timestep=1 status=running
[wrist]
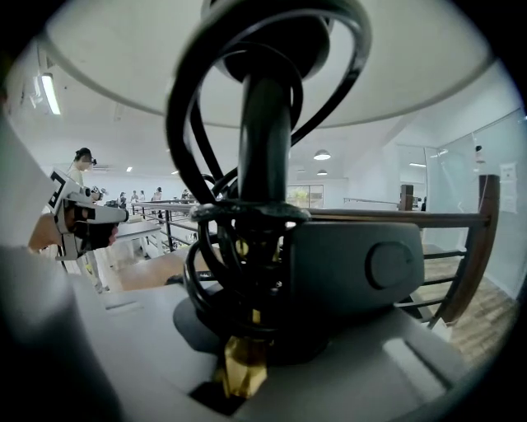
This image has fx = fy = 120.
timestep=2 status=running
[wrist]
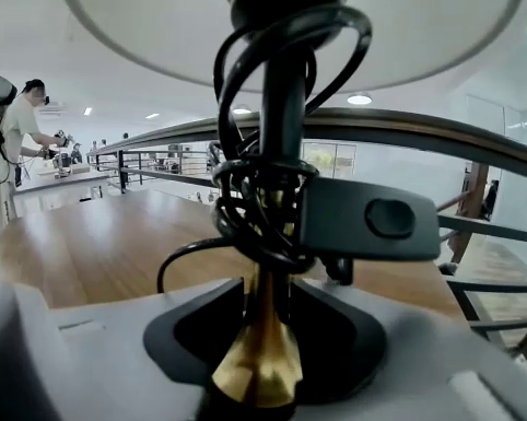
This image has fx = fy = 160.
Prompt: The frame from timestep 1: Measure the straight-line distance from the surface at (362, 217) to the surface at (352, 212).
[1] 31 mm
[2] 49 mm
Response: 2

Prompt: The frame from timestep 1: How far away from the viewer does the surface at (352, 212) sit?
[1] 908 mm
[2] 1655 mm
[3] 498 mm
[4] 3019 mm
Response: 3

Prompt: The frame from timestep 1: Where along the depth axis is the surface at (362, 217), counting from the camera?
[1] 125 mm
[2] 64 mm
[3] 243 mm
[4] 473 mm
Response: 4

